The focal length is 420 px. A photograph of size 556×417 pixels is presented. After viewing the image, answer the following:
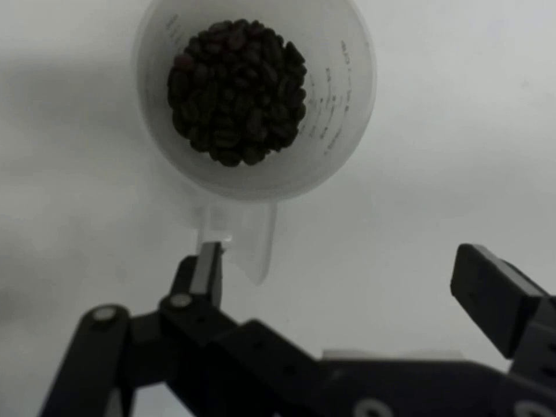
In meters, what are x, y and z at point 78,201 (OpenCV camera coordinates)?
(-0.108, -0.004, 0.226)

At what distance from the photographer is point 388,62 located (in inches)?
10.03

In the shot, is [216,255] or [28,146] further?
[28,146]

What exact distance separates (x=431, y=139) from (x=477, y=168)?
3.4 cm

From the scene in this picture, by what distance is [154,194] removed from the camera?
0.233 m

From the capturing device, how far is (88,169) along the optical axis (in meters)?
0.227

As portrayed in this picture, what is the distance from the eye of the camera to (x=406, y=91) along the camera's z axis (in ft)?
0.842

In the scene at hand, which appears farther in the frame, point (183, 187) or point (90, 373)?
point (183, 187)

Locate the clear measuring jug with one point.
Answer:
(334,128)

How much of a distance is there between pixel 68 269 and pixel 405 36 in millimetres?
234

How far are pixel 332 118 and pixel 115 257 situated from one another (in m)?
0.144

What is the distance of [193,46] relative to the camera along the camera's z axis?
20.7 centimetres

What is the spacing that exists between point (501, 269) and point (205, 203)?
150 mm

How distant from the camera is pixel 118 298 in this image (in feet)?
0.754

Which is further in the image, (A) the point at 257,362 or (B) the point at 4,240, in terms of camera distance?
(B) the point at 4,240

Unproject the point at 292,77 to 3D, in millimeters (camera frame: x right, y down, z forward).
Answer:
(7, -63, 207)

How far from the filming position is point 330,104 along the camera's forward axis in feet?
0.807

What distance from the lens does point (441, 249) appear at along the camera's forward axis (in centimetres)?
26.1
